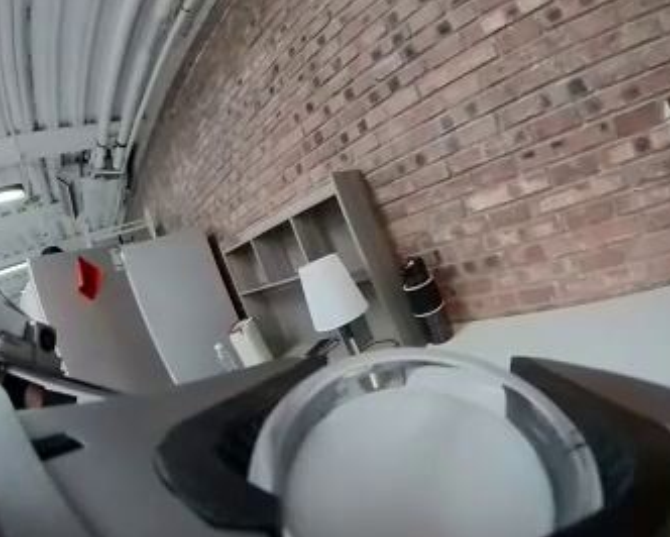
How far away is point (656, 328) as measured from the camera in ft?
1.30

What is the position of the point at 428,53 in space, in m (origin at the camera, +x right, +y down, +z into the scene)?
(0.230, -0.574, 0.661)

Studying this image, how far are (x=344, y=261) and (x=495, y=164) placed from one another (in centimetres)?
66.3

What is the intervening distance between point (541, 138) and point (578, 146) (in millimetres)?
88

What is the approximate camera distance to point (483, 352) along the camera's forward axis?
701mm

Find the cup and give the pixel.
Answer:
[420, 495]

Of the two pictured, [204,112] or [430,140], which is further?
[204,112]

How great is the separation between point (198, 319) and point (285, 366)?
6.251 ft

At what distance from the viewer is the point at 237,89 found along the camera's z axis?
1.33 meters

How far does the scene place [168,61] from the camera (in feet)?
5.62

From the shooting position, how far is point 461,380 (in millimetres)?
91

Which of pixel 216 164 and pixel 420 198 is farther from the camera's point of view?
pixel 216 164

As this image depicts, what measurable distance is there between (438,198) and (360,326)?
22.98 inches

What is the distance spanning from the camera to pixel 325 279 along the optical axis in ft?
2.67

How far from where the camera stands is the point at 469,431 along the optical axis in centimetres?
8.4

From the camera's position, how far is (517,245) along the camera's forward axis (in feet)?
2.29

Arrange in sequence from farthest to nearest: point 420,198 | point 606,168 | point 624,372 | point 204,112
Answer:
point 204,112 → point 420,198 → point 606,168 → point 624,372

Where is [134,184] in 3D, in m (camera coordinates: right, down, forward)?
(-2.482, -0.911, 3.473)
